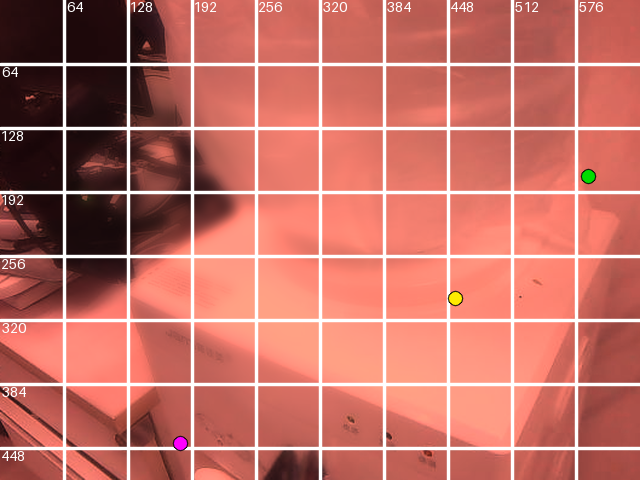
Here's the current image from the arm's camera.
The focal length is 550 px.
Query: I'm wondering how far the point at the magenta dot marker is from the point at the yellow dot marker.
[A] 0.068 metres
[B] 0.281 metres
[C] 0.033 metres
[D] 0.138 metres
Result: B
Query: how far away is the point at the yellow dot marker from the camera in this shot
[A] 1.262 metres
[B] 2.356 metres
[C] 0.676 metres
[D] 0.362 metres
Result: D
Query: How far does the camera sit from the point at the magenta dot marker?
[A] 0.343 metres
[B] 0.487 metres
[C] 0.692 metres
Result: B
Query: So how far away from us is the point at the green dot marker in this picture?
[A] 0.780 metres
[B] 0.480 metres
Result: B
